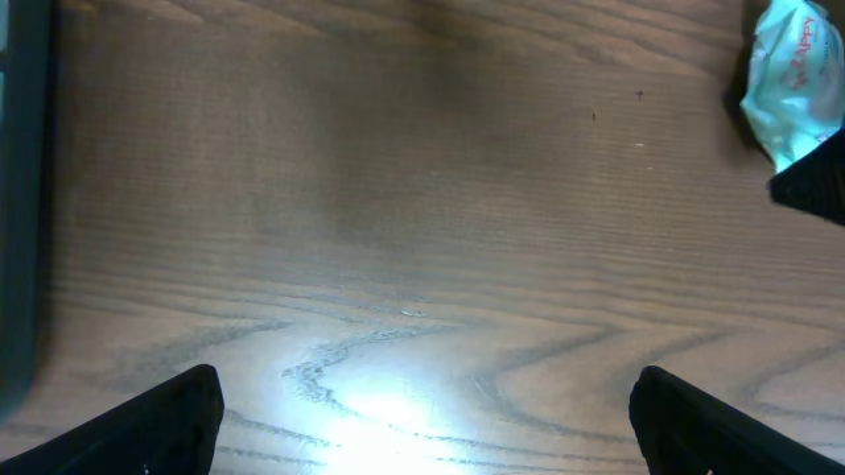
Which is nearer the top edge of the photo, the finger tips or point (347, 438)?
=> The finger tips
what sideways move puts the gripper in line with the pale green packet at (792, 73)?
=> Right by 24.4 cm
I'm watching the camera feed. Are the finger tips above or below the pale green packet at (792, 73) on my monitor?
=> Below
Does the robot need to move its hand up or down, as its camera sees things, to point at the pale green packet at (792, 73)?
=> Up
